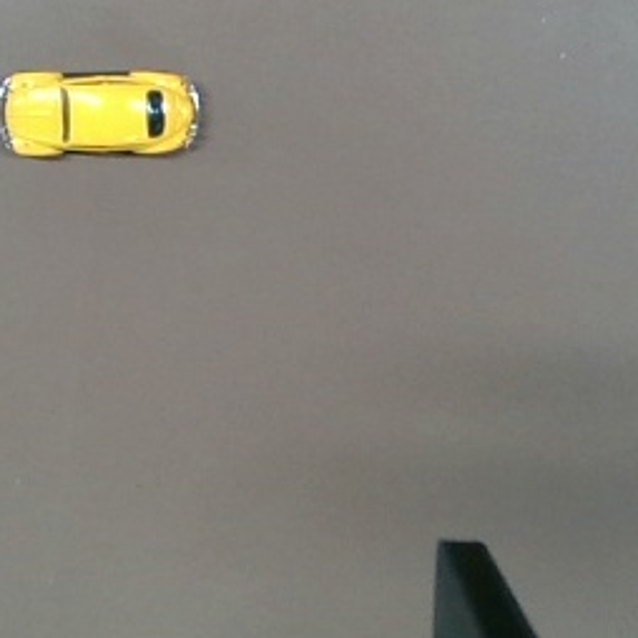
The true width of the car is 44 millimeters.
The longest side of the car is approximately 111 millimeters.
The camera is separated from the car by 530 millimeters.
